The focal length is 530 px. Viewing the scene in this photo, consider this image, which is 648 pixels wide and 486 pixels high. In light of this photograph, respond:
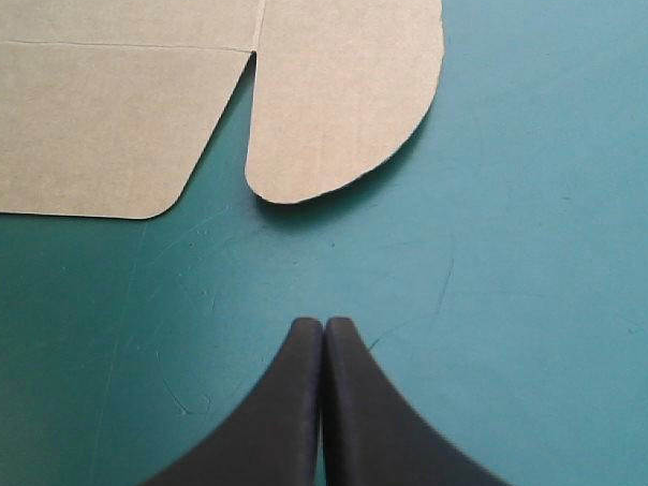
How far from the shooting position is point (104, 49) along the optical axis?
266mm

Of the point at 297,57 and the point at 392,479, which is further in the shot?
the point at 297,57

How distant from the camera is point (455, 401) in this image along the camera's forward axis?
0.681 feet

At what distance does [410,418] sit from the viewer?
3.19 inches

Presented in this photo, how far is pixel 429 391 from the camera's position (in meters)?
0.209

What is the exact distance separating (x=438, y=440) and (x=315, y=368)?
0.027 m

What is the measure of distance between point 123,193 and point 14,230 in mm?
49

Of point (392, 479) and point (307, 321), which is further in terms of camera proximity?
point (307, 321)

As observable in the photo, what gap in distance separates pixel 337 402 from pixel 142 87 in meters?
0.219

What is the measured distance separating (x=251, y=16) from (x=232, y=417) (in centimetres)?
24.0

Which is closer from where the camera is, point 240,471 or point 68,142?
point 240,471

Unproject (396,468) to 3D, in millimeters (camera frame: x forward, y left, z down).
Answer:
(67, -9, 28)

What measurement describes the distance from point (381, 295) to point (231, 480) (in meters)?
0.163

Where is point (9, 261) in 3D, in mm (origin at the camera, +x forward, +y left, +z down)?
(229, 136, 8)

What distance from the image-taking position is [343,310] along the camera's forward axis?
0.217m

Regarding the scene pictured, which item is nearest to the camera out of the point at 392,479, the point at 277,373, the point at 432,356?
the point at 392,479

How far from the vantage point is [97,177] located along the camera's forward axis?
0.241 meters

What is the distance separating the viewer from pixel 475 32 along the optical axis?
267 mm

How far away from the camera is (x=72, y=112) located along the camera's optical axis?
254mm

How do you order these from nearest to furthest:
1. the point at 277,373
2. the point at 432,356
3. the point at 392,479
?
the point at 392,479 → the point at 277,373 → the point at 432,356

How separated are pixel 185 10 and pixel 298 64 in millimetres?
72

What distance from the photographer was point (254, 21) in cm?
26.9

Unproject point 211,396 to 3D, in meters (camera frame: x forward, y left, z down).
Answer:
(0.207, 0.043, 0.059)
